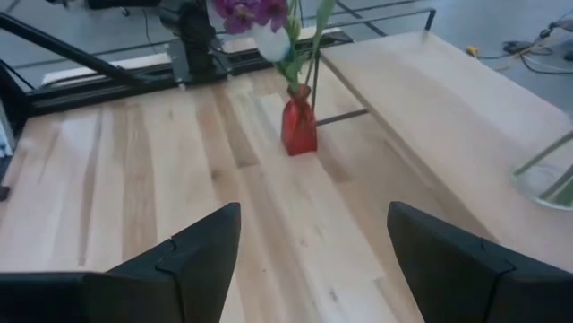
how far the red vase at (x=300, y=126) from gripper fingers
35.9 cm.

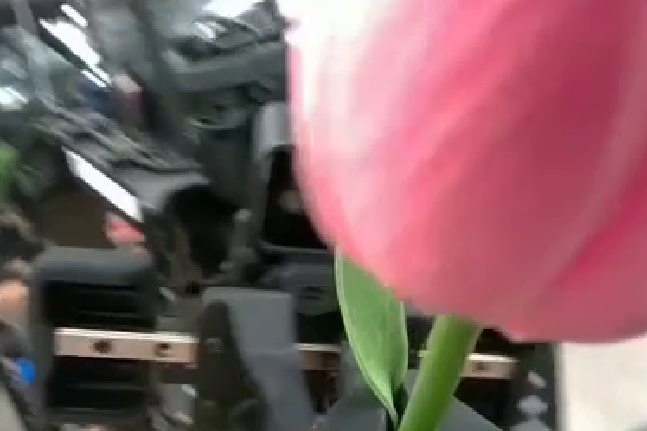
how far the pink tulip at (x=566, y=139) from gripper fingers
6.6 cm.

